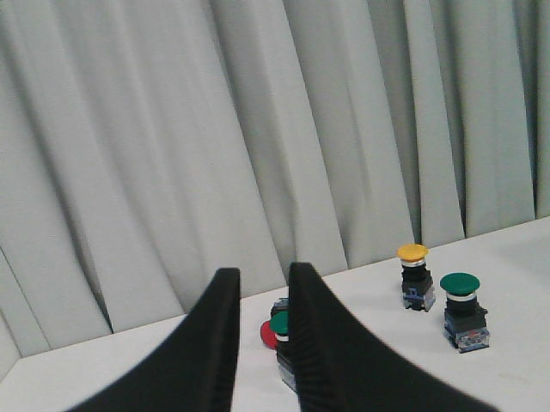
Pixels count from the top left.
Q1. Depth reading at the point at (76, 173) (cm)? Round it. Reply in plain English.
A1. The distance between the lens and the point at (76, 173) is 59 centimeters.

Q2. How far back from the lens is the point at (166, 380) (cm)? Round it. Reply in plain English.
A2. In this image, the depth of the point at (166, 380) is roughly 6 centimeters.

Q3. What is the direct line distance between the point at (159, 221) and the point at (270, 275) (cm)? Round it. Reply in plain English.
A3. The segment joining the point at (159, 221) and the point at (270, 275) has a length of 20 centimeters.

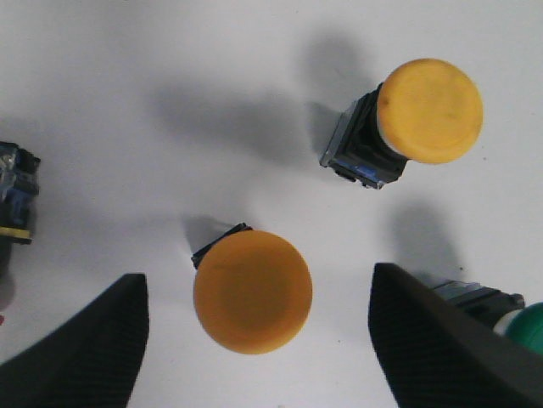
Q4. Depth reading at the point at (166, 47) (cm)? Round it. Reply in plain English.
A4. The distance between the lens and the point at (166, 47) is 22 centimeters.

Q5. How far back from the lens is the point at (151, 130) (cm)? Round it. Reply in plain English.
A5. In this image, the depth of the point at (151, 130) is roughly 22 centimeters.

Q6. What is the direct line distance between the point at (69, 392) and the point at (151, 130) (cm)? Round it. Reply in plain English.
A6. The segment joining the point at (69, 392) and the point at (151, 130) has a length of 16 centimeters.

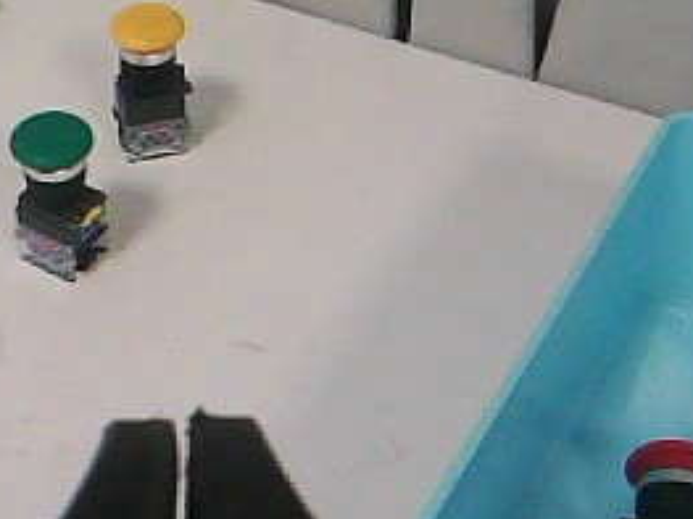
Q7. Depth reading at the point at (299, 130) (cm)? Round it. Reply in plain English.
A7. The distance between the lens and the point at (299, 130) is 71 centimeters.

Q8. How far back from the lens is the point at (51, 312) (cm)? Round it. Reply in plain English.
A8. In this image, the depth of the point at (51, 312) is roughly 61 centimeters.

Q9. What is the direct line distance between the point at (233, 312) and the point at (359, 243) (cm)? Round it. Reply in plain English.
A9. The segment joining the point at (233, 312) and the point at (359, 243) has a length of 8 centimeters.

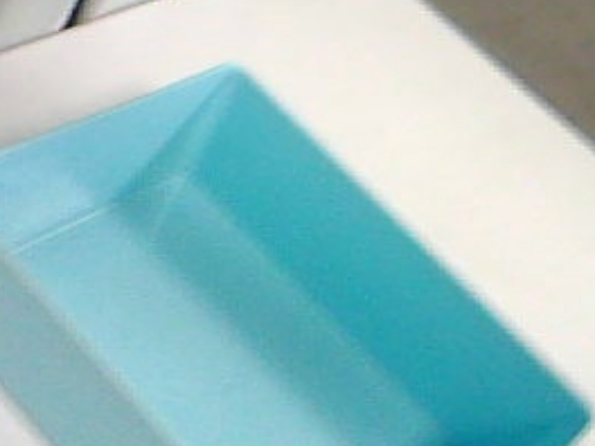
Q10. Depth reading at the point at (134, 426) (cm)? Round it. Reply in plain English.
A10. The distance between the lens and the point at (134, 426) is 53 centimeters.

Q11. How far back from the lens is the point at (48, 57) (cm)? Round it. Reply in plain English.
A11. In this image, the depth of the point at (48, 57) is roughly 78 centimeters.

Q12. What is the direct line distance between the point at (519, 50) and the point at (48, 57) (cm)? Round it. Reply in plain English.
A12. The segment joining the point at (519, 50) and the point at (48, 57) has a length of 50 centimeters.

